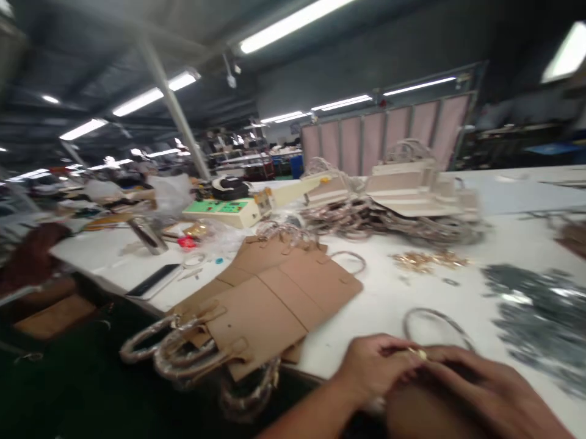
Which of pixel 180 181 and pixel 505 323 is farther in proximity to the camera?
pixel 180 181

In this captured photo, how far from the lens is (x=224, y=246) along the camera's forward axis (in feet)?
2.32

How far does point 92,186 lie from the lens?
185.9cm

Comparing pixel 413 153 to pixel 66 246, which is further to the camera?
pixel 66 246

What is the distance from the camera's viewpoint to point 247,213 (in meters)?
0.90

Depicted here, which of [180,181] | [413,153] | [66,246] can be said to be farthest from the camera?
[66,246]

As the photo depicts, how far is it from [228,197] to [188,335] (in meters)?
0.78

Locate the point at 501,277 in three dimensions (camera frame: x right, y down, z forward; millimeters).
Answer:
(502, 191, 544)

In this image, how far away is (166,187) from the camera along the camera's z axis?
36.64 inches

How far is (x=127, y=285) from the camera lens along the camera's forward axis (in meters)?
0.62

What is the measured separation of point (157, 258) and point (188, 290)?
341mm

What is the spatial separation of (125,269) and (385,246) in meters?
1.03

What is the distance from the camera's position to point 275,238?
636 mm

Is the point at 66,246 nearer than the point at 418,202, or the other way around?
the point at 418,202

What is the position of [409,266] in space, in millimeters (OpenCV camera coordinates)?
(321, 177, 590)

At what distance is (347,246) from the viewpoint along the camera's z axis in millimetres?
700

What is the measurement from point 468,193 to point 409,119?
264.1cm

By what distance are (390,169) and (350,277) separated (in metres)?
0.57

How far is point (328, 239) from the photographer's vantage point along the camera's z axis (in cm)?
74.4

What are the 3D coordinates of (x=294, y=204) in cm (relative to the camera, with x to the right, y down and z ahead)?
(0.1, -11.0, 106.3)

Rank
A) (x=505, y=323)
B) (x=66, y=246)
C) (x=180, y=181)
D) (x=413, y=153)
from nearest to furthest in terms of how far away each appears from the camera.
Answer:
(x=505, y=323) → (x=413, y=153) → (x=180, y=181) → (x=66, y=246)

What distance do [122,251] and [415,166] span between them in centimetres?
143.0

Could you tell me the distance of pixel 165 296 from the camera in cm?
55.2
